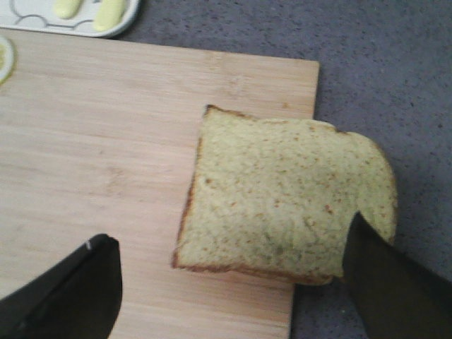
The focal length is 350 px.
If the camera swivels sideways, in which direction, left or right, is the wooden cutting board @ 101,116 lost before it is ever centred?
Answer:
right
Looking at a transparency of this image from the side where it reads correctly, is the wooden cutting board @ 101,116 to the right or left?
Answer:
left
